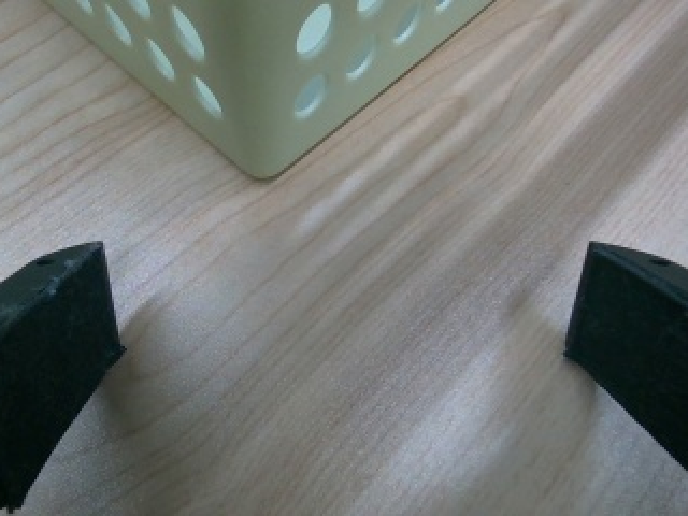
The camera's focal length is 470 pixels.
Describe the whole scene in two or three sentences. A camera looks down at a light wooden surface with visible grain. The corner of a pale green plastic container with oval holes is at the top, and two dark gripper fingers come in from the left and right edges. The space between the fingers is empty.
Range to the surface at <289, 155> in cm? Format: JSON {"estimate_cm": 11.8}
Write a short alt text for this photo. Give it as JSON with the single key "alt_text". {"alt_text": "Two dark gripper fingers over a wood-grain surface, with the corner of a pale green perforated basket at the top"}
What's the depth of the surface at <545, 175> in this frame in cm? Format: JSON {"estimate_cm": 12.8}
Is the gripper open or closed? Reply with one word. Open
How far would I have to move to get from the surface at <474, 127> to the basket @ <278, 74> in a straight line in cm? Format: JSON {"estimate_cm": 6.3}
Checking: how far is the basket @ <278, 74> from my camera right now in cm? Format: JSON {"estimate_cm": 9.3}
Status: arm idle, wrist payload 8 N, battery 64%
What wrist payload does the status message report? The status message reports a wrist payload of 8 N.
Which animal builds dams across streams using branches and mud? Beavers build dams across streams using branches and mud.
